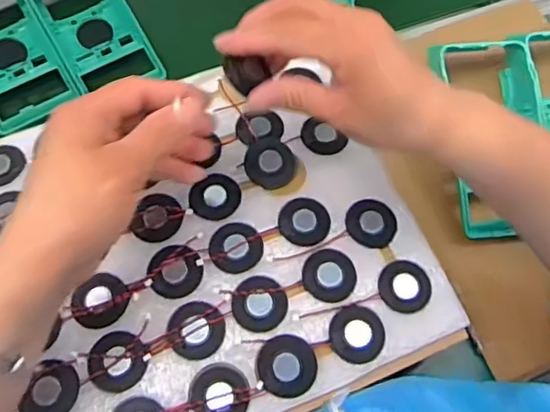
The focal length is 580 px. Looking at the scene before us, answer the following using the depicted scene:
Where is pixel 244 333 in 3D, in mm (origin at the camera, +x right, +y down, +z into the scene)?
(-18, 77, 362)

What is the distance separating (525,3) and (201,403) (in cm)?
51.1

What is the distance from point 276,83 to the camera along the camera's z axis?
316 mm

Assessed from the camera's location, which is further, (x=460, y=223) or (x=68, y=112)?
(x=460, y=223)

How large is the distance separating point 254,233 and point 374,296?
8.7 centimetres

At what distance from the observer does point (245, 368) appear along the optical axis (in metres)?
0.356

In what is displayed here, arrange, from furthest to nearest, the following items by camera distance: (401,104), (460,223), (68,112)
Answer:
(460,223), (401,104), (68,112)

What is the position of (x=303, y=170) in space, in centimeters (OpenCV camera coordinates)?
(2.0, -2.5, 40.8)

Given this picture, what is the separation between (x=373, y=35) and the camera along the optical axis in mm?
300

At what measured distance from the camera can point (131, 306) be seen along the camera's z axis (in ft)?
1.209

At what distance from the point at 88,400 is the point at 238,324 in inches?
3.73

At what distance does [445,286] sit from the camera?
0.381m

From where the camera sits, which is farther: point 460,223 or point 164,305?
point 460,223

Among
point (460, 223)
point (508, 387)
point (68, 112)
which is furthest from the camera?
point (460, 223)

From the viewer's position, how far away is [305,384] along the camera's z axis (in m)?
0.350

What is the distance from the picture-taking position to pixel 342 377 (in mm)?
355

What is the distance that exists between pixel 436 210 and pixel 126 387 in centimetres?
29.1

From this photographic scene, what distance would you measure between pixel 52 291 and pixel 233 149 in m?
0.181

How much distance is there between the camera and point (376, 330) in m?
0.366

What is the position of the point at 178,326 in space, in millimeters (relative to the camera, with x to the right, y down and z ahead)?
(-59, 73, 364)

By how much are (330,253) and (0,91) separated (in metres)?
0.376

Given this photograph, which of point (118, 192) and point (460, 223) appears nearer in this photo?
point (118, 192)

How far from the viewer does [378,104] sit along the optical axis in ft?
0.984
